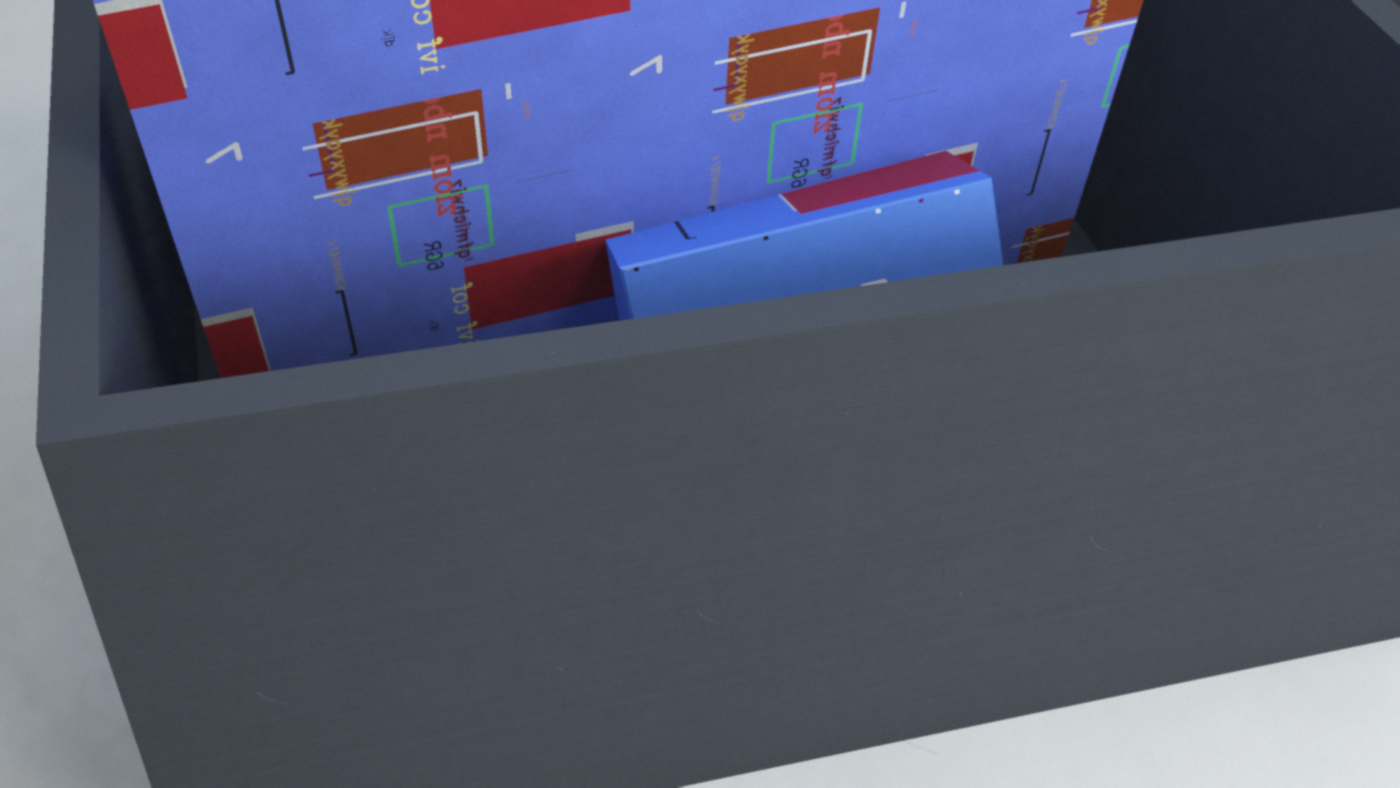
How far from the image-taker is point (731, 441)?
1.255 ft

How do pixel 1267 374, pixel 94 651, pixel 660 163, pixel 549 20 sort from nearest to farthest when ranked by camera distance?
1. pixel 549 20
2. pixel 1267 374
3. pixel 660 163
4. pixel 94 651

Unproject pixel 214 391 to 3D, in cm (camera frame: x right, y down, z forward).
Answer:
(-10.2, -0.1, 34.3)

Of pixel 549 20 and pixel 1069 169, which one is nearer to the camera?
pixel 549 20

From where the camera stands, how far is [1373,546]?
485 mm

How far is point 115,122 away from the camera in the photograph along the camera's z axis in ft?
1.481

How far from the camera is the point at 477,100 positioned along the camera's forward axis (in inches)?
15.96

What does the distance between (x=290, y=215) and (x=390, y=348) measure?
0.211ft

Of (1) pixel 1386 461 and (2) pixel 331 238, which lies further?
(1) pixel 1386 461

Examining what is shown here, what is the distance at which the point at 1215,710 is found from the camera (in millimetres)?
502

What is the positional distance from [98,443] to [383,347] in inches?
5.48

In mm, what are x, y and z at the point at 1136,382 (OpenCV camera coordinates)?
(109, -3, 407)

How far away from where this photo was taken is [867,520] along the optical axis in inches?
16.35

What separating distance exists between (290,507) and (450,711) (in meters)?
0.089

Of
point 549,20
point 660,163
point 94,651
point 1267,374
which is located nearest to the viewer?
point 549,20

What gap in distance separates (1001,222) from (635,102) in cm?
14.8

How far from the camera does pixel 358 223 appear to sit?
1.395ft

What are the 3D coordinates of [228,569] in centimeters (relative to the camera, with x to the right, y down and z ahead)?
(-10.6, 4.0, 36.8)

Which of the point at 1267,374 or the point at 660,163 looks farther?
the point at 660,163

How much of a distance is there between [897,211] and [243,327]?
7.07 inches

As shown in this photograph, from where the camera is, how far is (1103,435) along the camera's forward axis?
41.7 cm

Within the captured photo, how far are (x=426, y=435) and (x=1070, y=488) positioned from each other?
0.173 meters

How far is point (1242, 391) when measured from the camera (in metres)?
0.420
